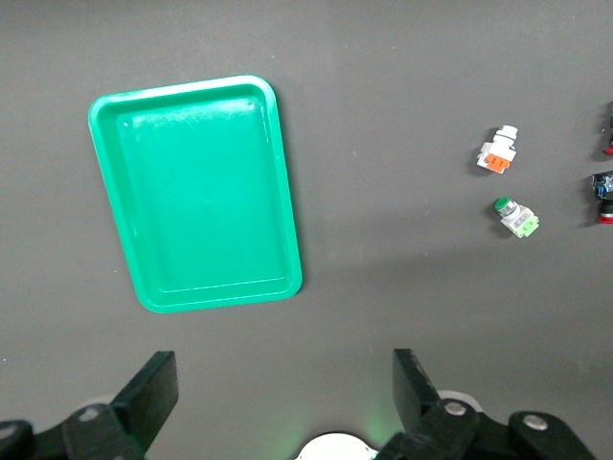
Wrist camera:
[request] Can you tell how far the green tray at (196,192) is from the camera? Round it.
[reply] about 56 centimeters
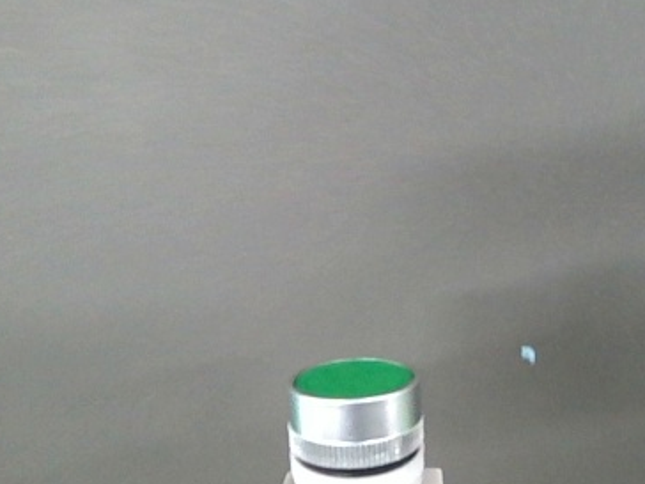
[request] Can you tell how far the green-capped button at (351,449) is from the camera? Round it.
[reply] about 13 centimeters
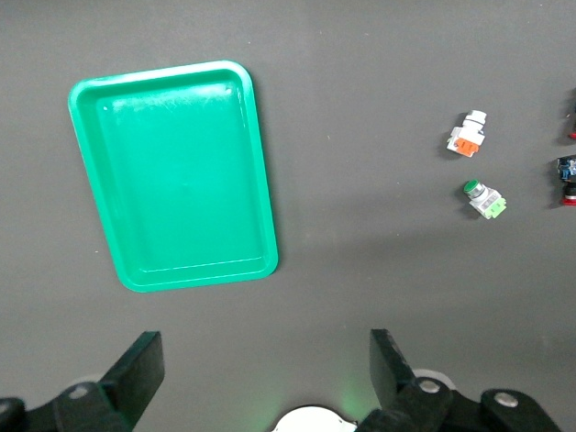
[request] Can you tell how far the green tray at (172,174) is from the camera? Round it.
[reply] about 56 centimeters
